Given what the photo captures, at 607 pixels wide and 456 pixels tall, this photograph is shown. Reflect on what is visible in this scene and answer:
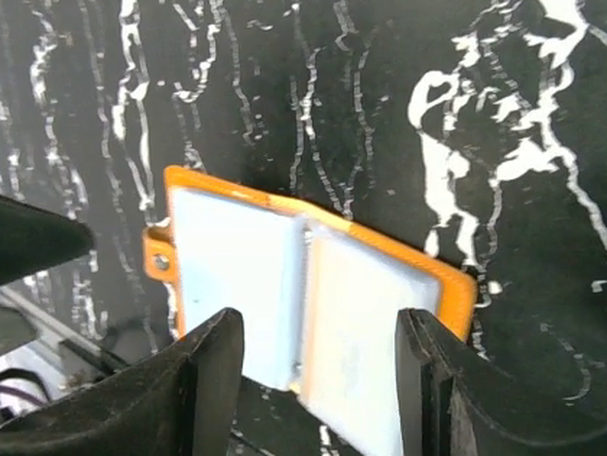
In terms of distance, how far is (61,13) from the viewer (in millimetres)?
354

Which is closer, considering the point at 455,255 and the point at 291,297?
the point at 455,255

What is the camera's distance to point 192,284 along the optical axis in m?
0.28

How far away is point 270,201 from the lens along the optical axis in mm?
246

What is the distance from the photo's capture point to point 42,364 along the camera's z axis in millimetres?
606

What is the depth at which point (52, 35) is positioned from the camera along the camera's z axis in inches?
14.65

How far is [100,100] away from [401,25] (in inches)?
8.78

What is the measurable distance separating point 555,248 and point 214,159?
171mm

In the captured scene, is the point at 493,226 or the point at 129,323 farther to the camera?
the point at 129,323

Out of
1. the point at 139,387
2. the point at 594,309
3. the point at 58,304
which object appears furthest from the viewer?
the point at 58,304

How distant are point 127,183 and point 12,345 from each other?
15.9 centimetres

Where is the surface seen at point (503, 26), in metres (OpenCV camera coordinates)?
(0.058, -0.058, 0.162)

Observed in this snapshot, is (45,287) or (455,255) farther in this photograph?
(45,287)

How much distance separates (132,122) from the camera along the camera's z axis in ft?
1.08

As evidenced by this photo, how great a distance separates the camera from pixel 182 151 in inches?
11.87

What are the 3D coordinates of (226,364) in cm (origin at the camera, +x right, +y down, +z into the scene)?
(-1.7, 2.9, 12.3)

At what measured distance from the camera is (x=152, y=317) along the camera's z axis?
1.263ft

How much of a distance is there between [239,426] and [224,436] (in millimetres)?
235

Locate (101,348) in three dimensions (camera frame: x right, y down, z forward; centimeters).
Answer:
(-16.4, 9.8, 47.3)

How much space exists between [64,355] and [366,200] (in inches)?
16.51

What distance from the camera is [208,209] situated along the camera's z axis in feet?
0.82

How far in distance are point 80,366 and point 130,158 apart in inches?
9.90

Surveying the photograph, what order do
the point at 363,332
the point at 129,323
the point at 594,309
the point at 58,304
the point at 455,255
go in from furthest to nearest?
the point at 58,304 → the point at 129,323 → the point at 363,332 → the point at 455,255 → the point at 594,309
